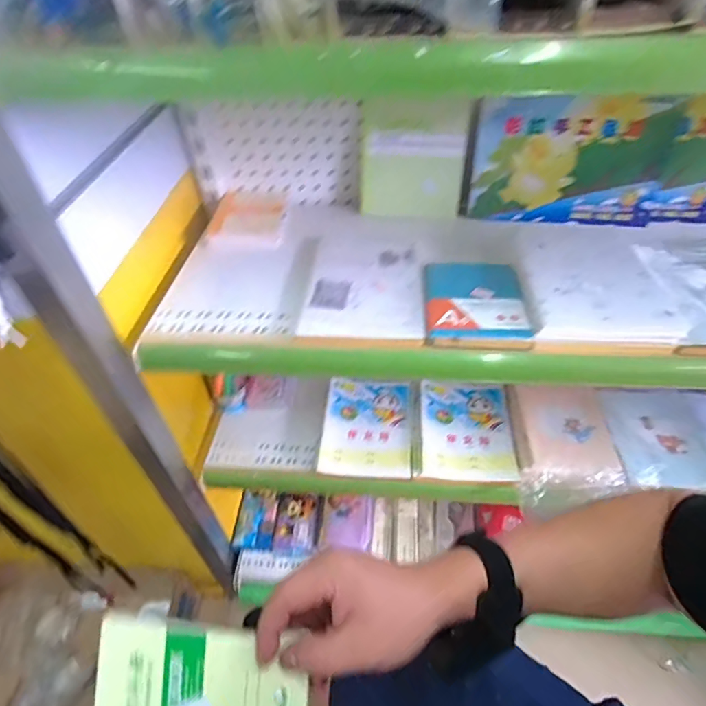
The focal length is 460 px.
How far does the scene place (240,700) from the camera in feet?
0.94

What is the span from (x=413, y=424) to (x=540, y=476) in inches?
7.86

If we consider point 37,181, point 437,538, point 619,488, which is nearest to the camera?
point 37,181

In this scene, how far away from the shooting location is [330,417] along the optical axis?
0.76 metres

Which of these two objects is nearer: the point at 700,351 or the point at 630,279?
the point at 700,351

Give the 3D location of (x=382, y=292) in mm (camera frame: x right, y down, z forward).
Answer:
(35, -73, 552)

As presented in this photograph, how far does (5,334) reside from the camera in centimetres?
37.2

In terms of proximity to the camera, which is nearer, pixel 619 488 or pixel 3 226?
pixel 3 226

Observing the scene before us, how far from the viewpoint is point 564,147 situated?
634mm

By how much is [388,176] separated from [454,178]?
9.6cm

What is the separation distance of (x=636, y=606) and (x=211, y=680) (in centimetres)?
30.8

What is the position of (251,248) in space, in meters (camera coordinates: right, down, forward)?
(-0.140, -0.145, 0.636)

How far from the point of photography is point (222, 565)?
0.88 metres

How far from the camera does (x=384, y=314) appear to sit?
0.52 metres

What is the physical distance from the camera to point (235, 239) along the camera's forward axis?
64.5 centimetres

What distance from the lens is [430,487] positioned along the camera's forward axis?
2.212 feet

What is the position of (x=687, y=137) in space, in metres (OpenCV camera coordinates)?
(0.452, -0.292, 0.621)

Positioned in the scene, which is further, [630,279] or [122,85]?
[630,279]

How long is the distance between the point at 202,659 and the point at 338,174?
0.65 m

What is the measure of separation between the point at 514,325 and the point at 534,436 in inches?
10.88

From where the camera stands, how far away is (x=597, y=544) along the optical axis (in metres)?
0.36

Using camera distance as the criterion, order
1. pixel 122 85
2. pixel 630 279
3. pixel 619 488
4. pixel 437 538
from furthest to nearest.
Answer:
pixel 437 538 > pixel 619 488 > pixel 630 279 > pixel 122 85

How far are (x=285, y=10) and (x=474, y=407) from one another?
0.61 m
